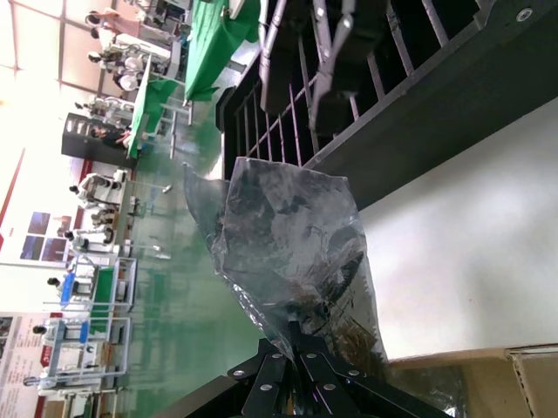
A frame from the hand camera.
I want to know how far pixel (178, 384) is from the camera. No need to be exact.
~145 in
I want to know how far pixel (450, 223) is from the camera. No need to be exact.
~16 in
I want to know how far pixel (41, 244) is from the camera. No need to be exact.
~285 in
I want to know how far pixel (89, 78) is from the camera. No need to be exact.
~290 in
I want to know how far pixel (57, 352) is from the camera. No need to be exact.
~231 in
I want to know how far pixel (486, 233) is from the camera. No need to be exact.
~15 in
